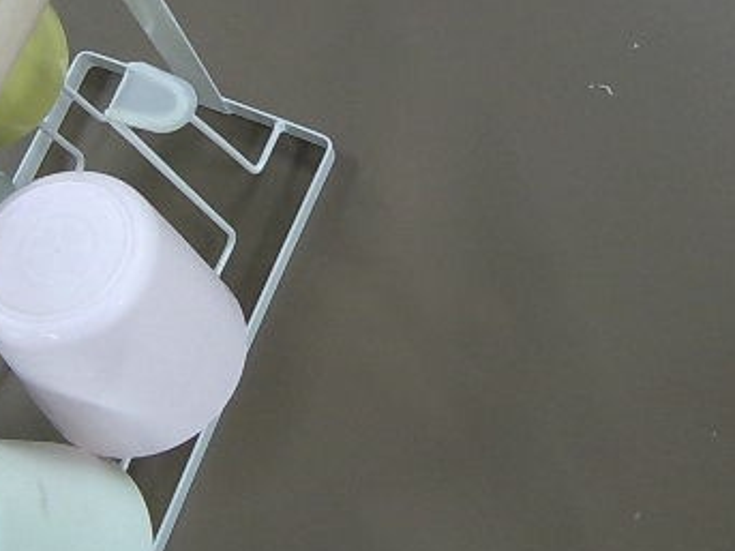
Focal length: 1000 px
The cup at pixel 118,329 is roughly 6.2 cm across.
From one end to the other, the cup at pixel 118,329 is roughly 9.8 cm.
